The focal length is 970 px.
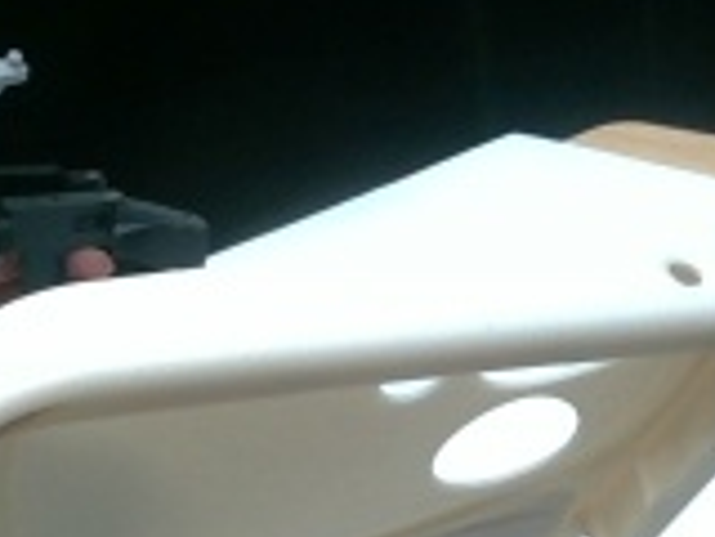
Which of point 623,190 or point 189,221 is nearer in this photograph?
point 189,221

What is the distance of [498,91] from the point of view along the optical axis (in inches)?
64.18

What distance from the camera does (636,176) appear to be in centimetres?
58.9

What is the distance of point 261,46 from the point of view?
1327mm

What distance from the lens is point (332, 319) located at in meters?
0.08

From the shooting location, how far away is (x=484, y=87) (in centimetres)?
160.4

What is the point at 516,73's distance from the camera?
163.8 centimetres

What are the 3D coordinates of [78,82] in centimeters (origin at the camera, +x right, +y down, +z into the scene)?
(-34.6, -23.0, 117.9)

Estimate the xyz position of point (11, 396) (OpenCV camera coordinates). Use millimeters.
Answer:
(-26, 10, 71)

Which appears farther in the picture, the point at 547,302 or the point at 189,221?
the point at 189,221

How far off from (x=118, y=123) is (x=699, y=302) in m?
1.20

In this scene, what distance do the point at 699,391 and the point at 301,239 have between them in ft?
1.64

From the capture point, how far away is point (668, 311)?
84 millimetres

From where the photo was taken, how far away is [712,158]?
634mm

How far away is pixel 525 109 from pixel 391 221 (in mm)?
1128

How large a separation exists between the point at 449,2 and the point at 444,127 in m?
0.19

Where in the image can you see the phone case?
[350, 481]

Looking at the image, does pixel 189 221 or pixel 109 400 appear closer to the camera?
pixel 109 400
